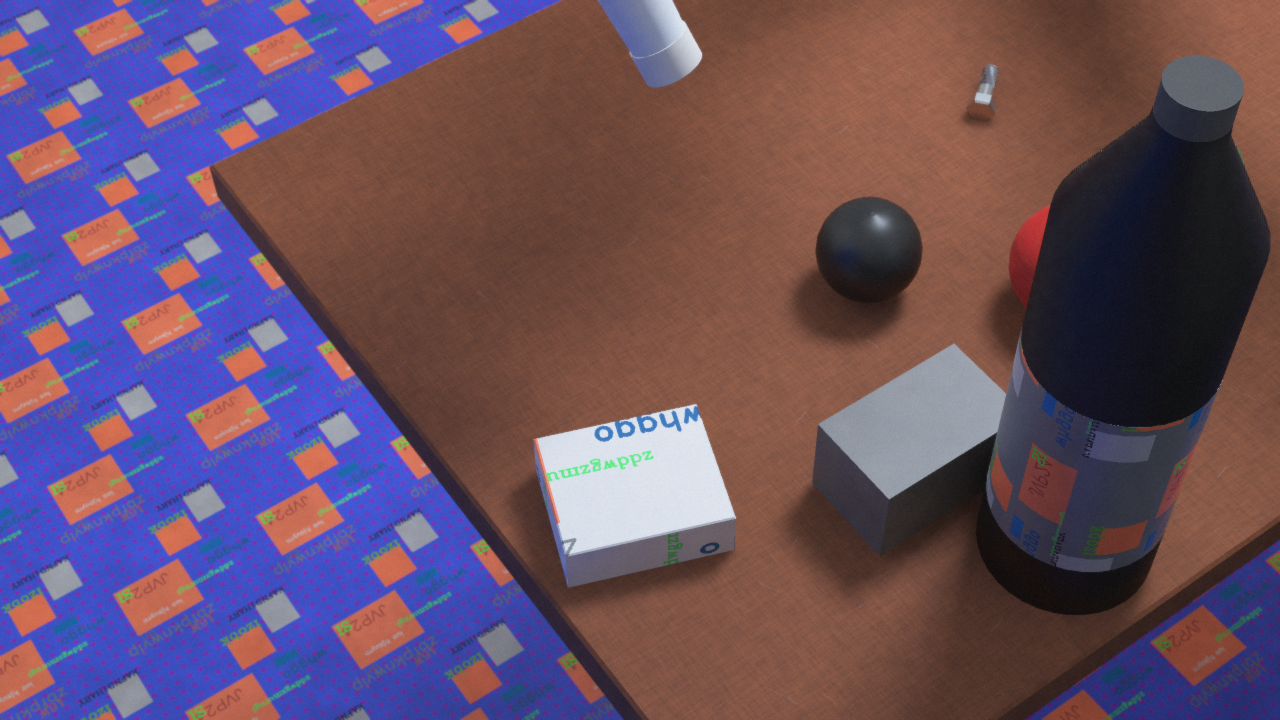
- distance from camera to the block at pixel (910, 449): 906 mm
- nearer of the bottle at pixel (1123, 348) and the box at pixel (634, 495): the bottle
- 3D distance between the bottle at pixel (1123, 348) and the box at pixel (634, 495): 270 mm
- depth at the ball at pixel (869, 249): 987 mm
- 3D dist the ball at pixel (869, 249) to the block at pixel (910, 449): 131 mm
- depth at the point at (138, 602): 1801 mm
